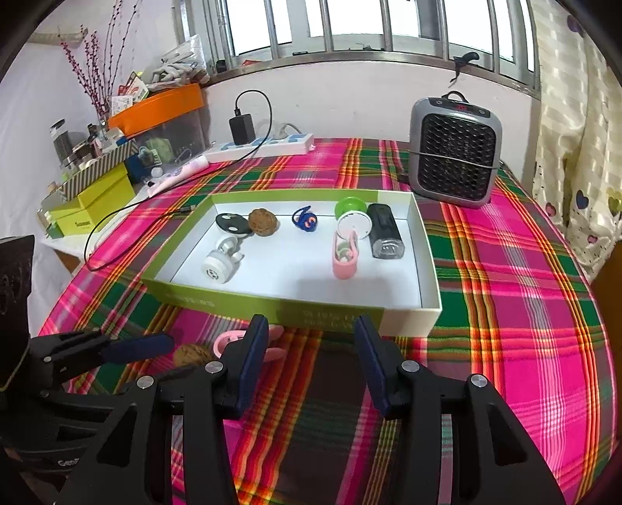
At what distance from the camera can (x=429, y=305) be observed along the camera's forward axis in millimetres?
149

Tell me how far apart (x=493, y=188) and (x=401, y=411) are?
40.0 cm

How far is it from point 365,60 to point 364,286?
0.529 m

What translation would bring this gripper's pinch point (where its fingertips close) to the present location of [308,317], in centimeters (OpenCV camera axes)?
(-0.2, 0.2, 2.6)

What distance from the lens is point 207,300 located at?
169 mm

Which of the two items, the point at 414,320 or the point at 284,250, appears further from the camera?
the point at 284,250

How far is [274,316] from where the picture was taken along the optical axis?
16.3 cm

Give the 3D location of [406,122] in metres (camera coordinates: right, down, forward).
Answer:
(0.233, -0.331, 0.474)

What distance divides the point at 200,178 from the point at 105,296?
303 millimetres

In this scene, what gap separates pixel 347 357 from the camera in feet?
0.496

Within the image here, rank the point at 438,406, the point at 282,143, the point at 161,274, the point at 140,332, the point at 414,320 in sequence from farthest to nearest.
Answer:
the point at 282,143 → the point at 161,274 → the point at 140,332 → the point at 414,320 → the point at 438,406

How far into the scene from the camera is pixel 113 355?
116mm

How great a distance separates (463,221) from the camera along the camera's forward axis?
0.235 metres

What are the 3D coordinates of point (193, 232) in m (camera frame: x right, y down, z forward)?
(-0.133, -0.032, 0.251)

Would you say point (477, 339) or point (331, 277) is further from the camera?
point (331, 277)

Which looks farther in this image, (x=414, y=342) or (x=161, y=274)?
(x=161, y=274)

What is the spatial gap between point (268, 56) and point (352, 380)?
0.748 meters

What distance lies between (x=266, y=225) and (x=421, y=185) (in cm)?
19.4

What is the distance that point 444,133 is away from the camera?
211 mm

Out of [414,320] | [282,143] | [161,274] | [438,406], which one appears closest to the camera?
[438,406]

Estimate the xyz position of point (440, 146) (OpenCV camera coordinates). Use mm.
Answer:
(150, -130, 222)

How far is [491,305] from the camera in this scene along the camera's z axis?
0.158 m

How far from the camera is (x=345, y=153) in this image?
427mm

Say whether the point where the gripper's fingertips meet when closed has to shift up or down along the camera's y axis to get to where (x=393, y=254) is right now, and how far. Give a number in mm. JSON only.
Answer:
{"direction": "up", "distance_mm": 42}

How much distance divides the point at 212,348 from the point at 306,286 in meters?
0.093

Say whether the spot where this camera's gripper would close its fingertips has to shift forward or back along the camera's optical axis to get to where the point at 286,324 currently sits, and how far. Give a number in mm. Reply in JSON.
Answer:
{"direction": "forward", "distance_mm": 39}

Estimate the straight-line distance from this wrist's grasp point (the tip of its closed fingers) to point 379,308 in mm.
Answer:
41
